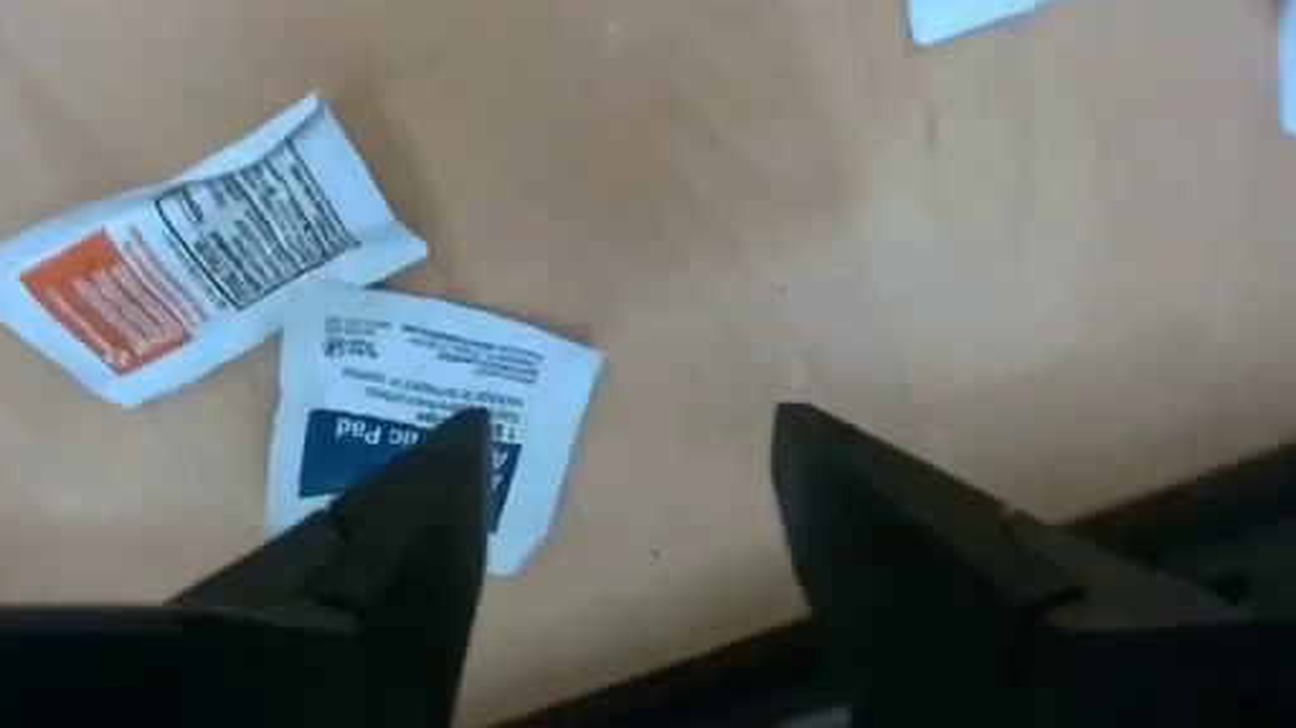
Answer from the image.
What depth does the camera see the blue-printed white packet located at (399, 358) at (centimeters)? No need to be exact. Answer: about 13 centimeters
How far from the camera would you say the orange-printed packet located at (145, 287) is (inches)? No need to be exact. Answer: about 5 inches
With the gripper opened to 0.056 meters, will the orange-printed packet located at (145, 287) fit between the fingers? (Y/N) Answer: Y
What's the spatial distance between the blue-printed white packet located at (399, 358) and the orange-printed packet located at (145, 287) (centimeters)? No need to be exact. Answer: about 4 centimeters
